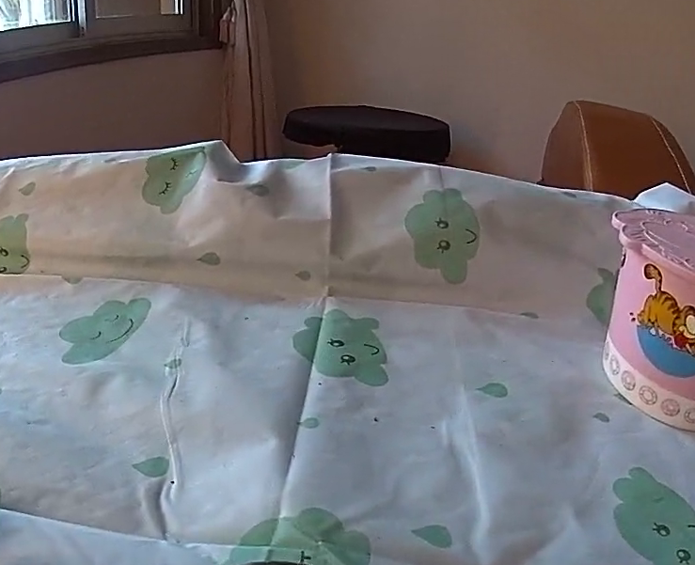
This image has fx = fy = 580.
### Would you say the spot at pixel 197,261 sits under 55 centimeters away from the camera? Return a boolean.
true

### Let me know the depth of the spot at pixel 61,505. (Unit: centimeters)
17.1 centimeters

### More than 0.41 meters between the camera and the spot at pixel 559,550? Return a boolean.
false

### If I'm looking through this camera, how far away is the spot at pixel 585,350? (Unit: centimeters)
30.5 centimeters

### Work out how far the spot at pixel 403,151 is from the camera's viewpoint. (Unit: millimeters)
1979 millimeters

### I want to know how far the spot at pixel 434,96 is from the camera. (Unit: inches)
92.5 inches

